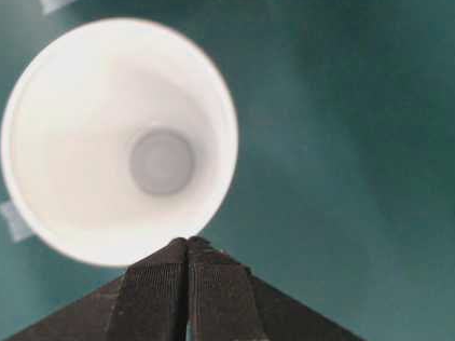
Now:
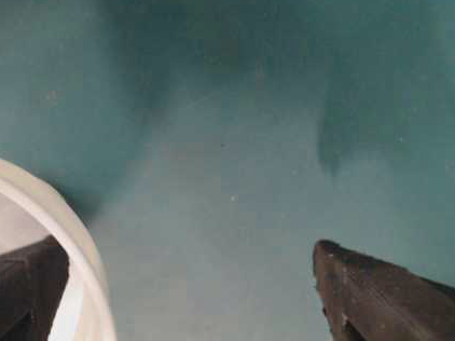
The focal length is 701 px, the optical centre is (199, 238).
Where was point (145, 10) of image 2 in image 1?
[257, 22]
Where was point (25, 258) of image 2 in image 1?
on the gripper
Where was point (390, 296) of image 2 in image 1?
on the gripper
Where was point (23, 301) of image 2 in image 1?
on the gripper
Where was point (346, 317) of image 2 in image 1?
on the gripper
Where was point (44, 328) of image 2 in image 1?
on the gripper
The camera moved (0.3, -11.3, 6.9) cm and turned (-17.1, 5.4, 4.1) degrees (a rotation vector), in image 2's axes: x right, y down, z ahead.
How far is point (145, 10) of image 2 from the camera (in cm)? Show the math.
Same point in image 1: (257, 22)
Lens distortion: small
With the camera's turn undone = (257, 22) rotated by (17.1, -5.4, -4.1) degrees = (168, -240)
Parallax in y = -240 - 10 = -250 px
Pixels from centre = -240 - 238 = -478 px
Depth = (focal length * move down - pixels from centre * move ahead) / parallax = (701 * (-11.3) - (-478) * 6.9) / (-250) = (-7921.3 - (-3298.2)) / (-250) = -4623.1 / (-250) = 18.5 cm
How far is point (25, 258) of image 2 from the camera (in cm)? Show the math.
Same point in image 1: it moves with the camera, so can't triangulate
Depth ~ 13.5 cm
